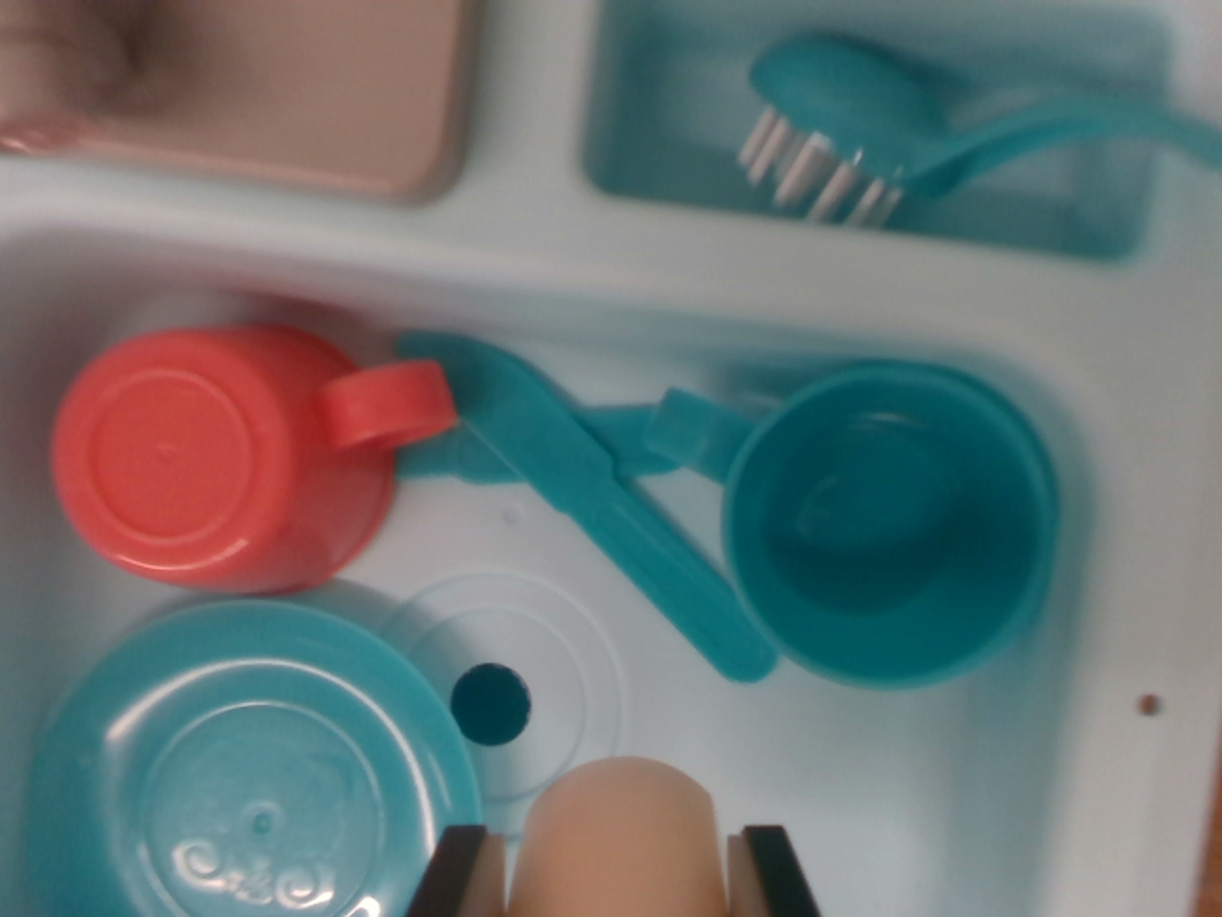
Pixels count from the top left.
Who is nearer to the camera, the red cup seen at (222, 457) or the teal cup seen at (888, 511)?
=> Pretty sure it's the red cup.
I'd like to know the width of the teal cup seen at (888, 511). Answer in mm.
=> I'd estimate 58 mm.
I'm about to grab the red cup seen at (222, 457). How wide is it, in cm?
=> 6.4 cm or so.
